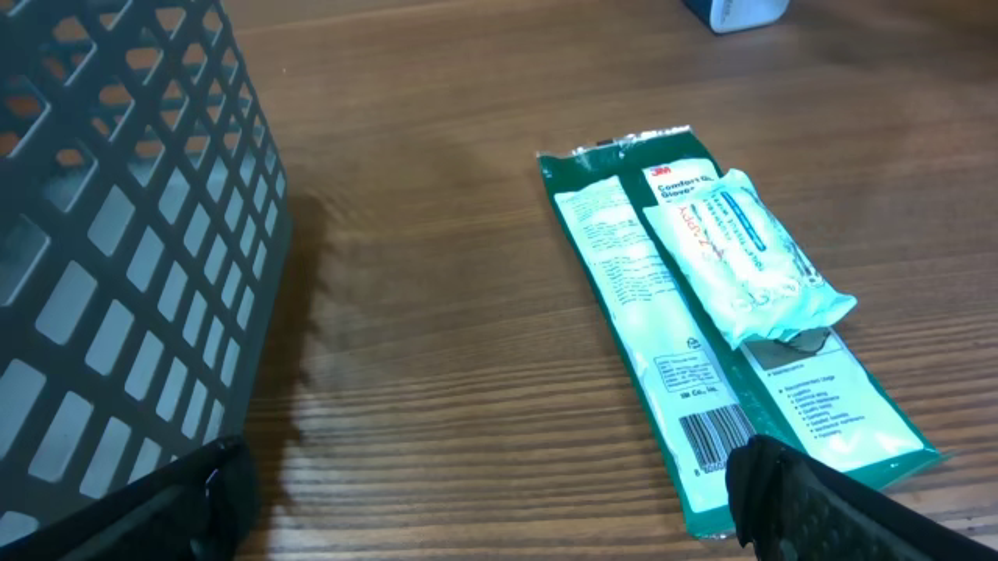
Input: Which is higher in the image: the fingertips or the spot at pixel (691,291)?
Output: In the image, the spot at pixel (691,291) appears higher than the fingertips.
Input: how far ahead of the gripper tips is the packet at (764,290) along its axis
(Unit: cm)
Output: For the fingertips to be even with the packet at (764,290), the arm must advance 19.3 cm.
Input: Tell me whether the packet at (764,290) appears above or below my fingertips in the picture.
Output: The packet at (764,290) appears above the fingertips in the picture.
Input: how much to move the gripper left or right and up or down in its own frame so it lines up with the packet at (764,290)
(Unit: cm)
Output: To line the gripper up with the packet at (764,290) in its own frame, it should move 15.5 cm right and 6.3 cm down.
